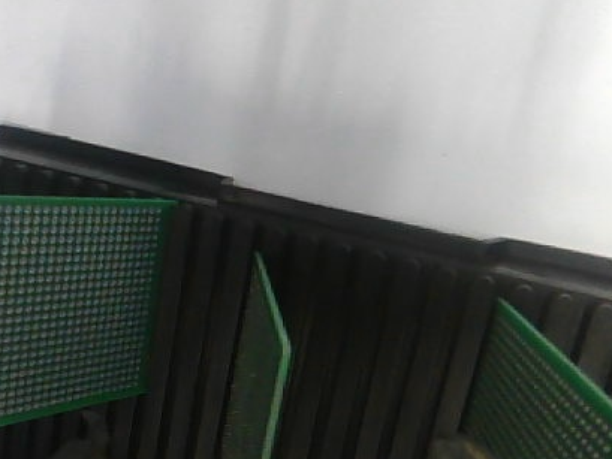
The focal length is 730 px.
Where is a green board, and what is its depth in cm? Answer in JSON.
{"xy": [21, 296], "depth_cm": 18.2}
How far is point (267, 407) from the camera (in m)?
0.14
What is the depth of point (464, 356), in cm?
18.6
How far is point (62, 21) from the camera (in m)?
0.25
